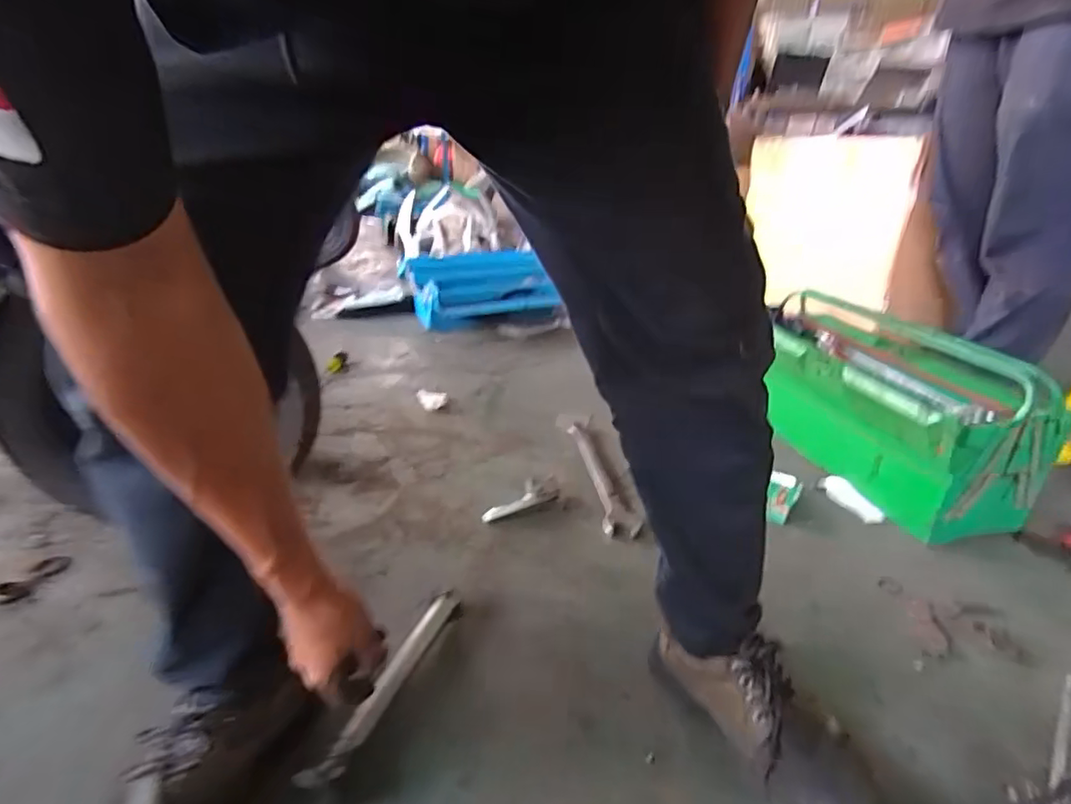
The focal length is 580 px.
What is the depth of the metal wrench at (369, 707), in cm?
67.6
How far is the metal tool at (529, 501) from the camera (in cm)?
102.3
